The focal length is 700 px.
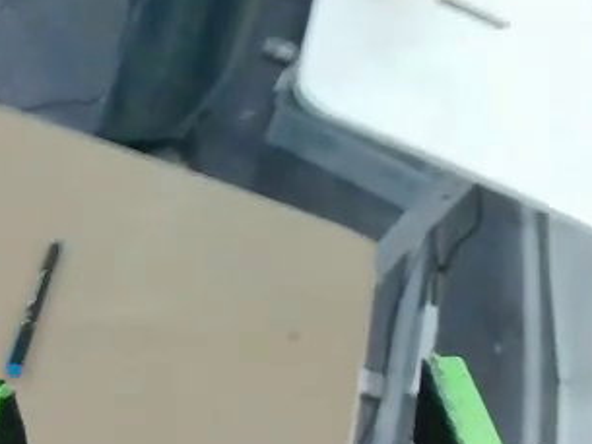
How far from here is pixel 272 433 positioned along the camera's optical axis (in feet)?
1.937

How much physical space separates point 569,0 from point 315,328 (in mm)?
970

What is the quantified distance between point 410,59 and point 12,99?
1.222 m

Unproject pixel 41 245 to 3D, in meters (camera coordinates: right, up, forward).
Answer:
(-0.228, -0.021, 0.602)

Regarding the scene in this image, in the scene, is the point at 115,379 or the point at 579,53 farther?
the point at 579,53

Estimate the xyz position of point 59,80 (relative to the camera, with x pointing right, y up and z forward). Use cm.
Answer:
(-65.4, 39.8, 185.2)

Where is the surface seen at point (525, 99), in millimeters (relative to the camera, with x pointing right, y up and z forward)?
(348, 182, 1014)

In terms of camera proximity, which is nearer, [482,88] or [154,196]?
[154,196]

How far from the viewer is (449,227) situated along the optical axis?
2112 millimetres

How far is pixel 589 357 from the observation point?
1.763 m

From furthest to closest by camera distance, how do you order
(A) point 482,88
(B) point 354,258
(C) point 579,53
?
(C) point 579,53
(A) point 482,88
(B) point 354,258

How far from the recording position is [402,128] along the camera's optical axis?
86.6cm

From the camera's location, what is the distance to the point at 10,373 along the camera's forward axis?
1.732 feet

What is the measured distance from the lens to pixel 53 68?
1.865 meters

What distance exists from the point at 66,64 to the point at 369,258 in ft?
4.760

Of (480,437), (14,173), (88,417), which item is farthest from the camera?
(14,173)

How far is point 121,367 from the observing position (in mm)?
571

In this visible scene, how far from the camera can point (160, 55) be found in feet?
4.365

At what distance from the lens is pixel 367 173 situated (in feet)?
6.589

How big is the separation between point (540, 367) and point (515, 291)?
0.256 metres

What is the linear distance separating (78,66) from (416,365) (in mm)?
1235

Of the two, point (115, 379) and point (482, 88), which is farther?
point (482, 88)

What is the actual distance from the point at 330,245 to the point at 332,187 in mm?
1299
